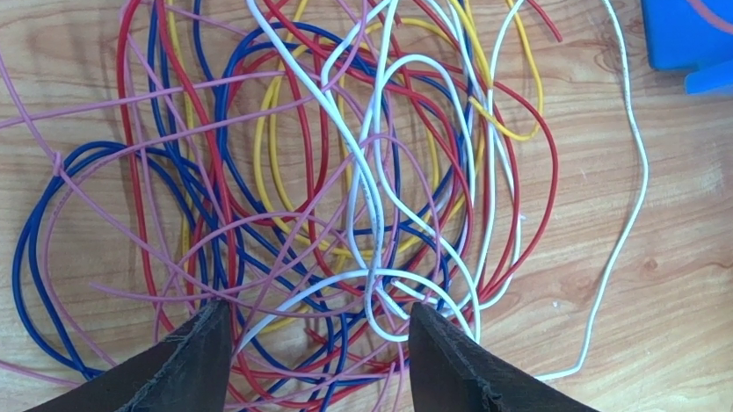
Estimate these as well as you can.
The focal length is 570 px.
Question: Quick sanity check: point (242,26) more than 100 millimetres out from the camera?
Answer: Yes.

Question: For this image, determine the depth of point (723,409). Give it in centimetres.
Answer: 29.3

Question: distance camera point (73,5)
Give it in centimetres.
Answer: 16.5

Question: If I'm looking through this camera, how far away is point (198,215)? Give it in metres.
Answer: 0.175

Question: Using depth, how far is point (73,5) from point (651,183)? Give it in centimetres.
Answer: 25.5

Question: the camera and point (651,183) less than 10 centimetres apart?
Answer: No.

